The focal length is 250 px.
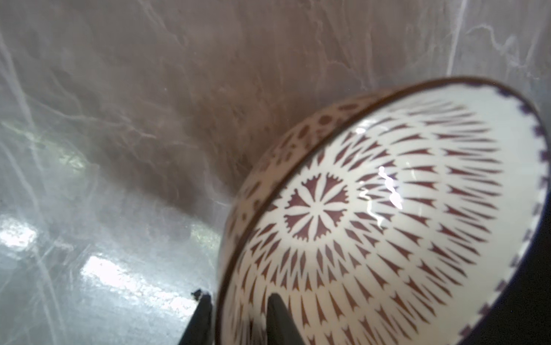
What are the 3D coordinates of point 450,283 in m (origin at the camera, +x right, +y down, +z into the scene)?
(0.071, 0.043, 0.116)

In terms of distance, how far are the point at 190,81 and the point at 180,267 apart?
80 mm

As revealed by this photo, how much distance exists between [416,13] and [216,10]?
0.100 meters

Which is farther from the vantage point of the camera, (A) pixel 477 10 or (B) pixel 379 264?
(A) pixel 477 10

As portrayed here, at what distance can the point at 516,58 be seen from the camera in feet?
0.573

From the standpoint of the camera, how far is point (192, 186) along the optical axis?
105 mm

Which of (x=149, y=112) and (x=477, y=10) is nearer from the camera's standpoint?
(x=149, y=112)

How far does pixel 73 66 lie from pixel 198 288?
0.105 metres

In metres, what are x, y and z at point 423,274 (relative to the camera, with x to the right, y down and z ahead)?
(0.063, 0.042, 0.120)

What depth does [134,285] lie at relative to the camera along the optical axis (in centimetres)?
10.7

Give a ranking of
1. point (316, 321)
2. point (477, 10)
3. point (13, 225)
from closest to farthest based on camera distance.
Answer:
1. point (13, 225)
2. point (316, 321)
3. point (477, 10)

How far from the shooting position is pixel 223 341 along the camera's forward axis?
68 millimetres

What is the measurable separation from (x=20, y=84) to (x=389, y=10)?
0.495 feet

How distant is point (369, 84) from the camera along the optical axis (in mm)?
131

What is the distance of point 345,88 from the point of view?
0.125 m

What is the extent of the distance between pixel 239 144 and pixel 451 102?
7.3 cm

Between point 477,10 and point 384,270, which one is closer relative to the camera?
point 384,270

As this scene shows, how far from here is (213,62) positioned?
0.307 ft

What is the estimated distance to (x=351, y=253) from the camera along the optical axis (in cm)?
12.7

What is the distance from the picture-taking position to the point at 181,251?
0.368 feet

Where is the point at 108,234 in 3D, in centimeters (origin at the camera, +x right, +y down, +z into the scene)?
(-7.0, 2.4, 9.5)

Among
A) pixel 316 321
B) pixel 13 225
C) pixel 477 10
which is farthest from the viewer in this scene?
pixel 477 10

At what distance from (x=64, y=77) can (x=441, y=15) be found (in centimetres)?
17.2
